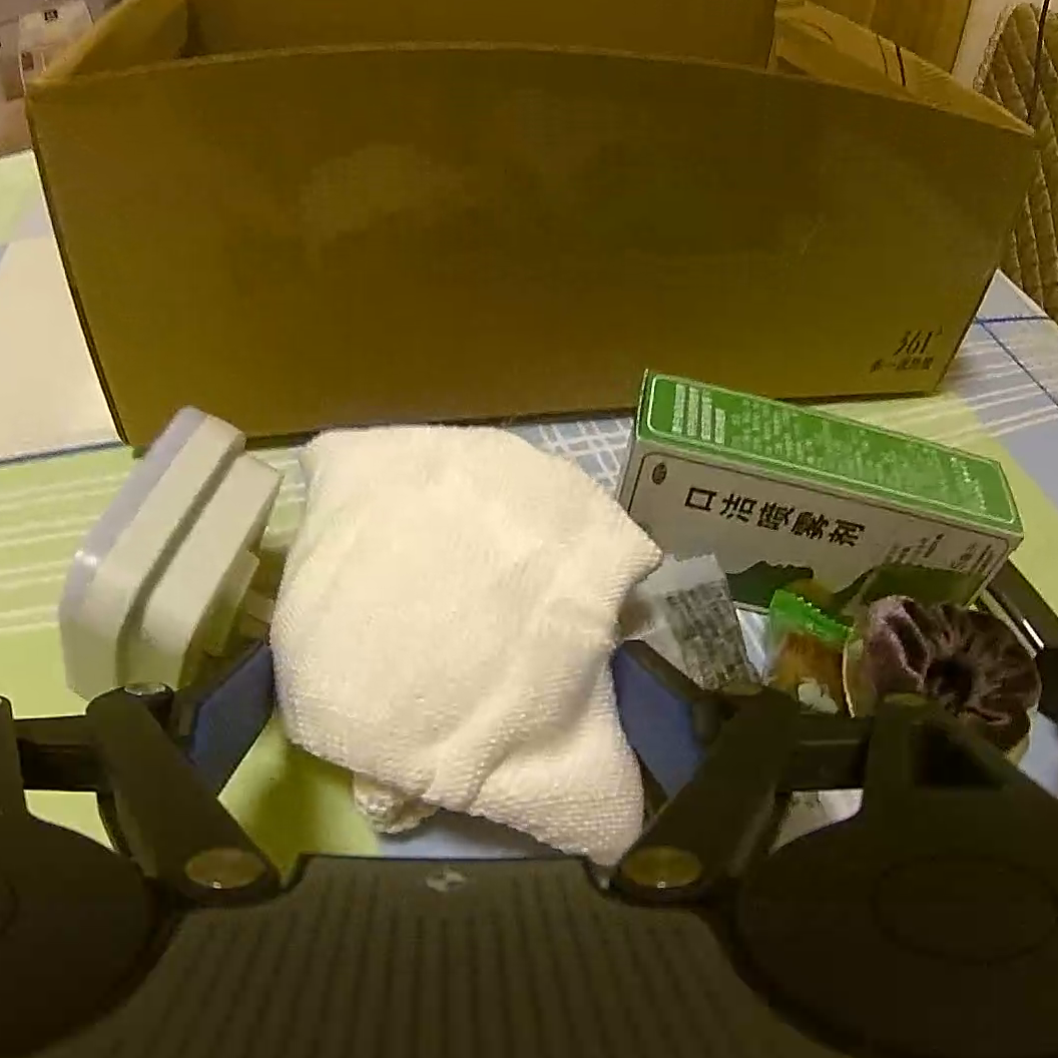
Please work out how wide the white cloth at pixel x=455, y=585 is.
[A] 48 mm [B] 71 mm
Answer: B
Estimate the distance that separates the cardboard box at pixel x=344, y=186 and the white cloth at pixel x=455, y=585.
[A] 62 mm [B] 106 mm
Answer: B
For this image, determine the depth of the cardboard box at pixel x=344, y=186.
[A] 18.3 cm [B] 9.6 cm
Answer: A
